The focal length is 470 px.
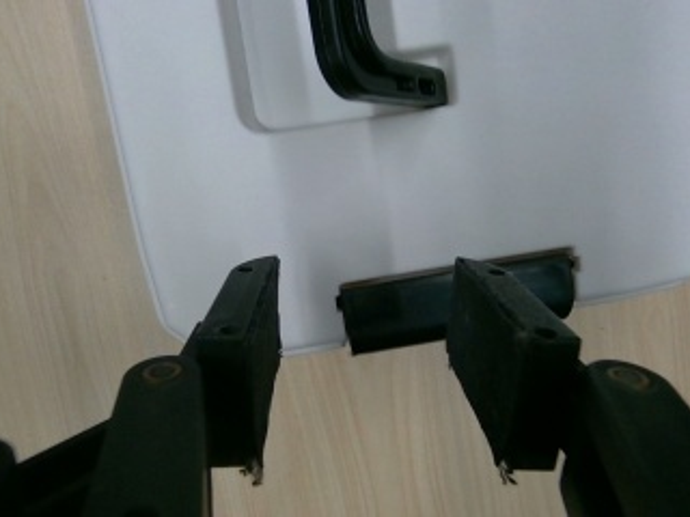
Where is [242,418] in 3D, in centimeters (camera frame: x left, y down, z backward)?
(1.7, 2.6, -7.6)

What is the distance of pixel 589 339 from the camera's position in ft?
1.010

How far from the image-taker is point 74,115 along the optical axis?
25.2 cm

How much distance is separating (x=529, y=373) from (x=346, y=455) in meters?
0.252

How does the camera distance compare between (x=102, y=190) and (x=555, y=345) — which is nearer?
(x=555, y=345)

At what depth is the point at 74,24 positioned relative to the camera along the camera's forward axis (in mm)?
245

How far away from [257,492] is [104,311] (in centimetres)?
15.0

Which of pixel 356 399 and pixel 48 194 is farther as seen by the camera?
pixel 356 399

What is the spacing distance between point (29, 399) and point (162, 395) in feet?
0.896

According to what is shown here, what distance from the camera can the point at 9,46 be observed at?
0.243 metres

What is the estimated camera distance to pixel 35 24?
243mm

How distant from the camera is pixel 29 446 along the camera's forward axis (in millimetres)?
275

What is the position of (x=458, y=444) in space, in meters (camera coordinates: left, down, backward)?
(-0.073, 0.122, -0.309)

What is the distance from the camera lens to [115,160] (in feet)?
0.843

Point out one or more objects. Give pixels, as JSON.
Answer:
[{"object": "black latch", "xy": [449, 298]}]

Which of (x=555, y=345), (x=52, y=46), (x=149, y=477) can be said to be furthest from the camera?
(x=52, y=46)

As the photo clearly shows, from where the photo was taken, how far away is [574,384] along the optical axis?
7.5 centimetres

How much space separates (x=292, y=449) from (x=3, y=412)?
17.7 centimetres
